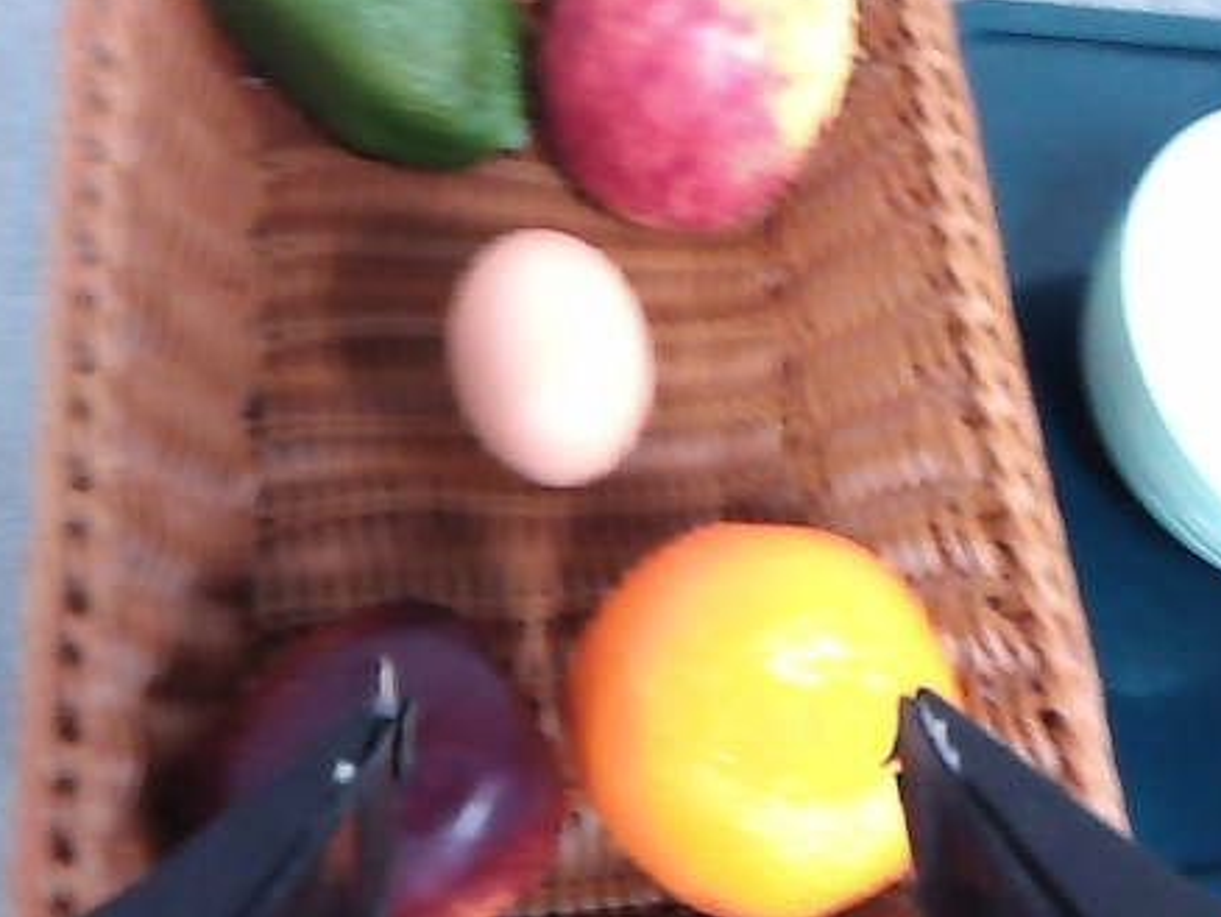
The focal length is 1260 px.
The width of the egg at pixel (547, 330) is 45 millimeters.
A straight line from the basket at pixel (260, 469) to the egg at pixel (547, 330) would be 72 millimeters long.
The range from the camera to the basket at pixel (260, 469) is 282 millimeters.
